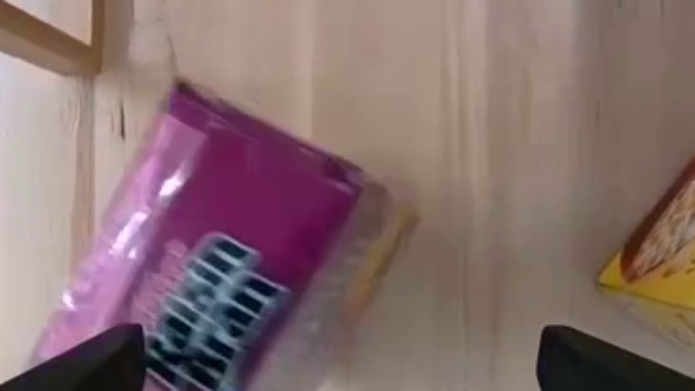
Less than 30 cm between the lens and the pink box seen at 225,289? Yes.
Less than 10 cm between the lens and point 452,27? No.
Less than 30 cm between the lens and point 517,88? Yes.
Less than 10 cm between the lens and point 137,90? No.
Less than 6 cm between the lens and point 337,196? No.
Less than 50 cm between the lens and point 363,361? Yes.
